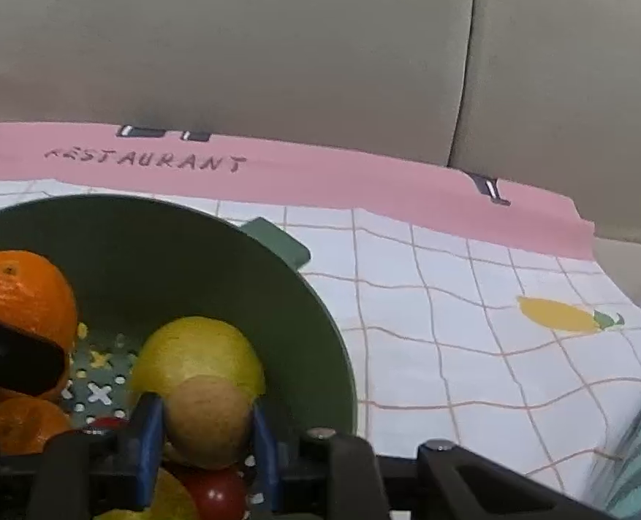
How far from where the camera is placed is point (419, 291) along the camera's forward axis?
36.4cm

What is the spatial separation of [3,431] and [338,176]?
0.33 metres

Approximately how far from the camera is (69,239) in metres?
0.24

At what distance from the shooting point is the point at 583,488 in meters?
0.23

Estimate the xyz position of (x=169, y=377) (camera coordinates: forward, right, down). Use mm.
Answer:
(203, -58, 45)

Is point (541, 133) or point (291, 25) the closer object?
point (291, 25)

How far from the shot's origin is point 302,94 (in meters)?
0.49

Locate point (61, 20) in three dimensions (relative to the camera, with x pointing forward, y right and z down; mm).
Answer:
(445, -236, -234)

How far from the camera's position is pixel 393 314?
33.8 cm

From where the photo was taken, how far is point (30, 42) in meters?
0.45

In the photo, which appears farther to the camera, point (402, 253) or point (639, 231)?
point (639, 231)

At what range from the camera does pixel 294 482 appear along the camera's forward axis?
9.4 cm

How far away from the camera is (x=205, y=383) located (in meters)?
0.14

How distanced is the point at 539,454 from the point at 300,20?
40.0cm

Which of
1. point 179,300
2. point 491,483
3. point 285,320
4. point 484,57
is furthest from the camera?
point 484,57

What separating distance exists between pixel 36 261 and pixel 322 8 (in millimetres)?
392

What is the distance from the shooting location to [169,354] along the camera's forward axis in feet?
0.69

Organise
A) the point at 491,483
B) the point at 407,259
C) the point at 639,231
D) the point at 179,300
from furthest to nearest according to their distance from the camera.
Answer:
the point at 639,231, the point at 407,259, the point at 179,300, the point at 491,483

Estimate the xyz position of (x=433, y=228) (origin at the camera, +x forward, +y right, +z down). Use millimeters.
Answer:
(423, 89, -25)

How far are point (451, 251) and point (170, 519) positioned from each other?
11.95 inches

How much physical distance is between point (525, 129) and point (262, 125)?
258mm

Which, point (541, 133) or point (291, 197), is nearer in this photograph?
point (291, 197)

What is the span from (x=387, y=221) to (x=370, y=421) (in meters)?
0.18
